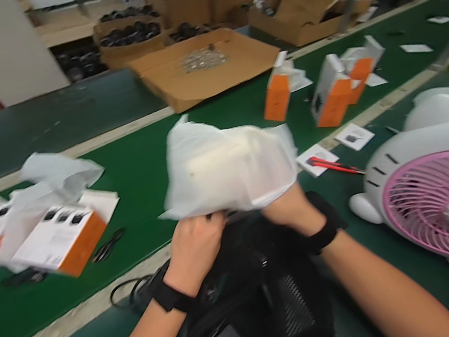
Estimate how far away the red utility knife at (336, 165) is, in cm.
52.4
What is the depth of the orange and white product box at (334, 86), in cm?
59.4
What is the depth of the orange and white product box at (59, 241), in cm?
41.4
